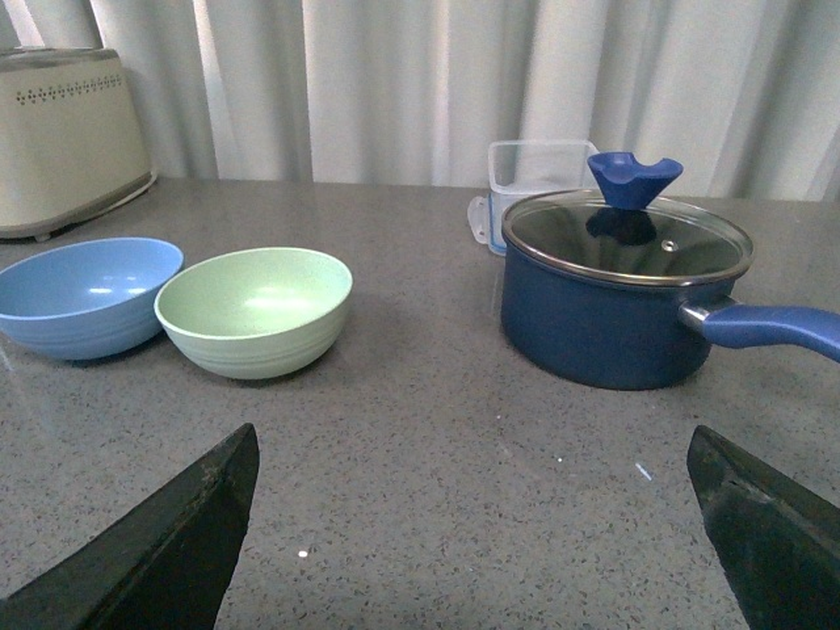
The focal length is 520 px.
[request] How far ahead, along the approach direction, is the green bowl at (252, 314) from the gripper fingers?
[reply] 29.7 cm
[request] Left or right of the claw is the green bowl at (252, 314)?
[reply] left
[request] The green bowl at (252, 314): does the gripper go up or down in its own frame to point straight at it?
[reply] down
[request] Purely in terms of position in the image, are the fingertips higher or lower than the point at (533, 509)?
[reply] higher
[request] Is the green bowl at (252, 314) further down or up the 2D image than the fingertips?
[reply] up
